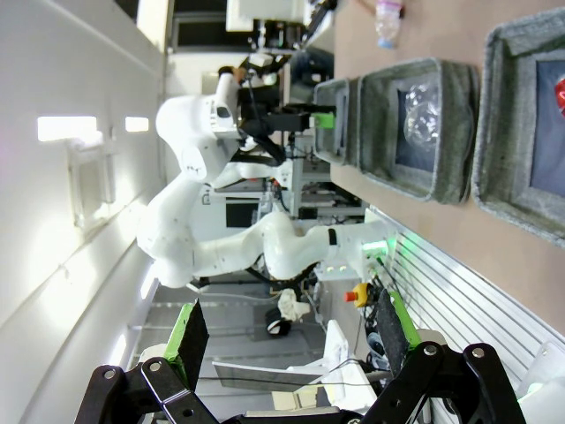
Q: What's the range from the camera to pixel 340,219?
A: 271.5 centimeters
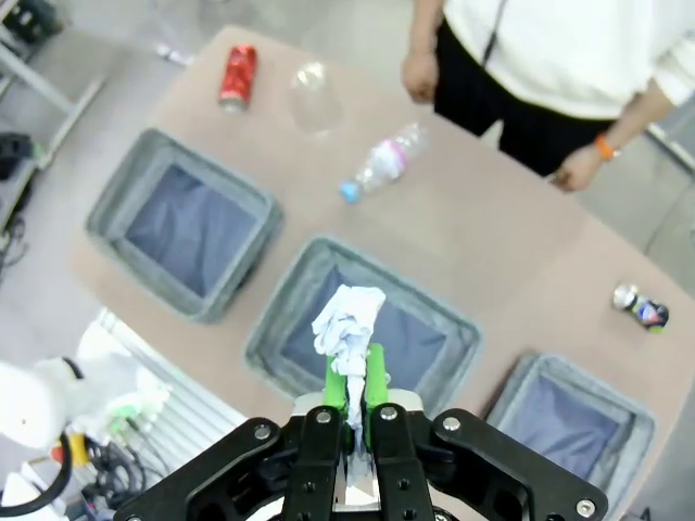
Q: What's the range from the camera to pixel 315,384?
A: 59.1 centimeters
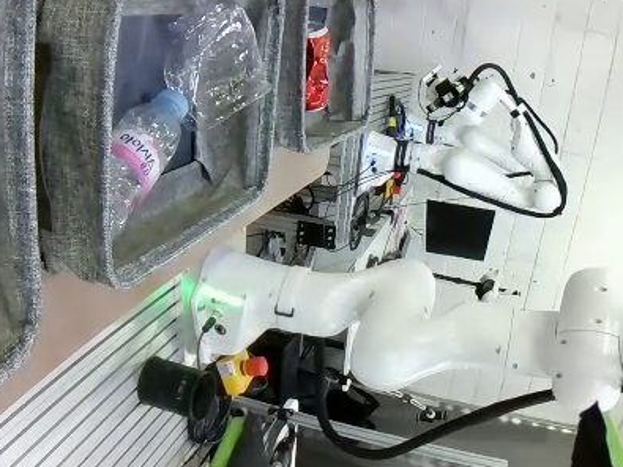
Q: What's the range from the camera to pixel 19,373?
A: 40.2 centimeters
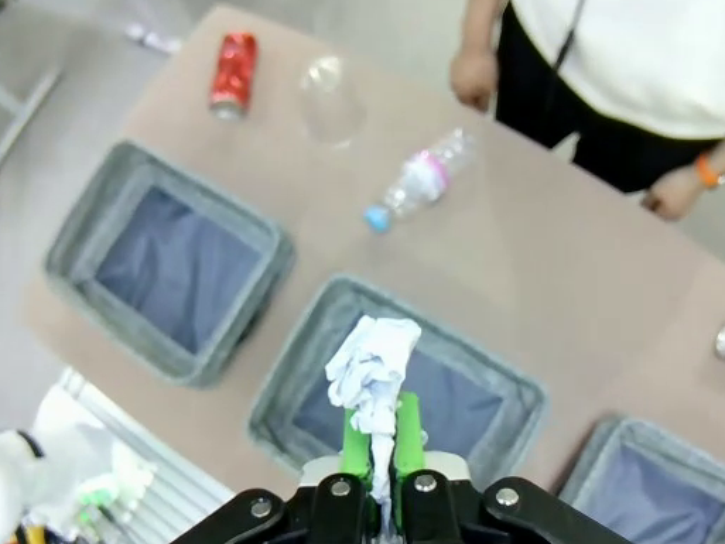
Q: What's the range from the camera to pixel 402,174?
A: 67.1 centimeters
